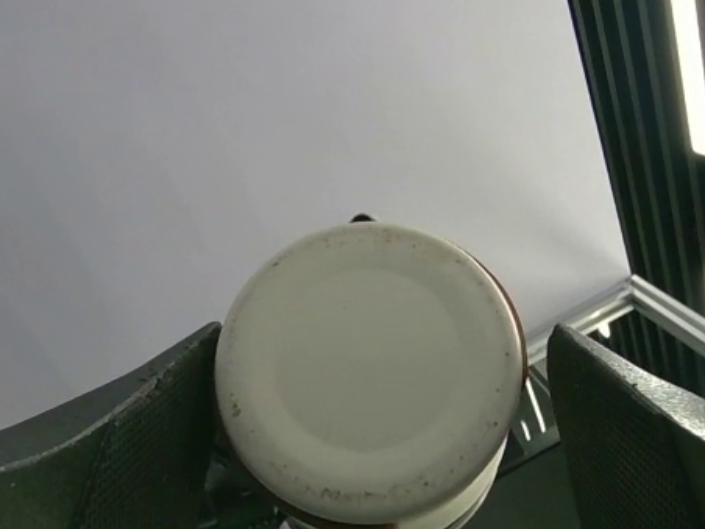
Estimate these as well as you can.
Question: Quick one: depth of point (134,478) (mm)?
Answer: 100 mm.

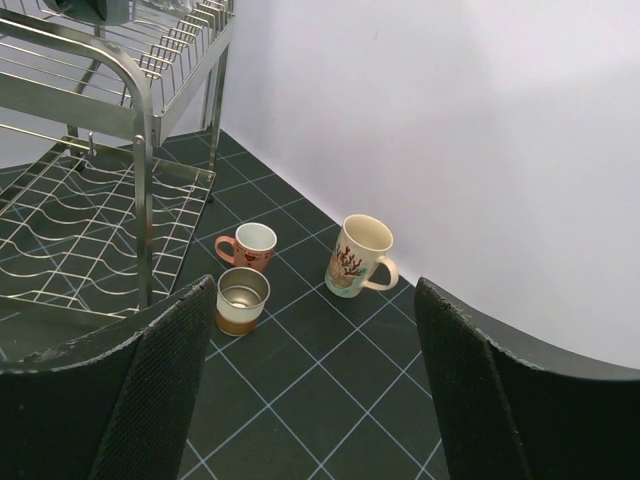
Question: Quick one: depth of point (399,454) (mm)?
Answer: 553 mm.

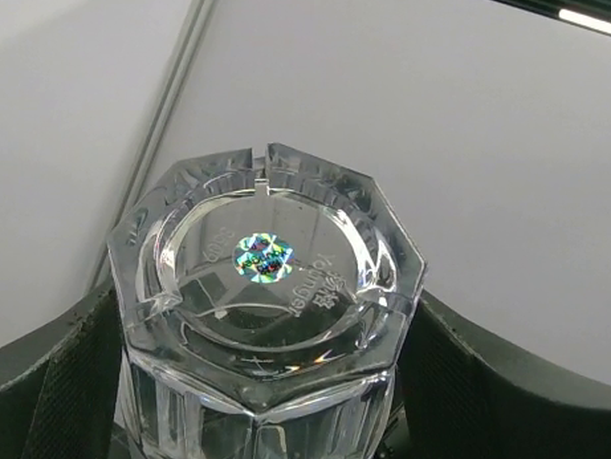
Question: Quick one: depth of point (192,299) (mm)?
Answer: 109 mm.

